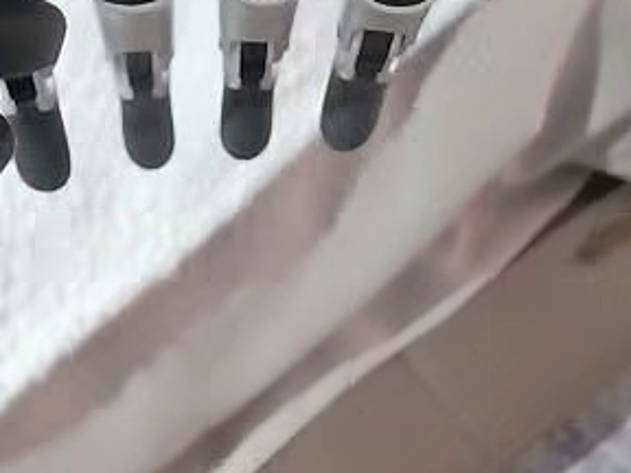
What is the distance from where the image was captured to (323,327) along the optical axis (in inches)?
14.09

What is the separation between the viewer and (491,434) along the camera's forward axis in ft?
1.390

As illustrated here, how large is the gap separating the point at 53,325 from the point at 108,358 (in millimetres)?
35

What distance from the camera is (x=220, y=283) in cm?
28.4

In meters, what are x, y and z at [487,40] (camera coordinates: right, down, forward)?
(0.070, -0.082, 0.321)

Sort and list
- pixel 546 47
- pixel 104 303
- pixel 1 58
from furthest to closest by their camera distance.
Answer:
1. pixel 546 47
2. pixel 104 303
3. pixel 1 58

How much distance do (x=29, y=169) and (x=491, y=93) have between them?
24.9 cm

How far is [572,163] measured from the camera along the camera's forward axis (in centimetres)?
44.9

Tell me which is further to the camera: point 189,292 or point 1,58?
point 189,292

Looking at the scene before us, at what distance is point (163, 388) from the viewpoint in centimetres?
29.7

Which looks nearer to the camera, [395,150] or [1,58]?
[1,58]

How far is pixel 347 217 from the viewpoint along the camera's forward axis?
12.41 inches

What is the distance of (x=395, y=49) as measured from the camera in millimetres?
138

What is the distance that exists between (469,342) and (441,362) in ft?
0.071

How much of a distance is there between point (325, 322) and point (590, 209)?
0.206 m

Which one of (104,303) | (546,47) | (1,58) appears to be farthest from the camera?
(546,47)

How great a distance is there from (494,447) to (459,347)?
0.204ft

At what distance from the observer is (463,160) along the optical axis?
349 millimetres

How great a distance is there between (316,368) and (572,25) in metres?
0.203

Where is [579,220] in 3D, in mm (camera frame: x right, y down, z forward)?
(157, -9, 467)

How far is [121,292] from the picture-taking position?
0.815 ft

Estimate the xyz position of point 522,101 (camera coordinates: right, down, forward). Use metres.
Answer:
(0.094, -0.062, 0.355)
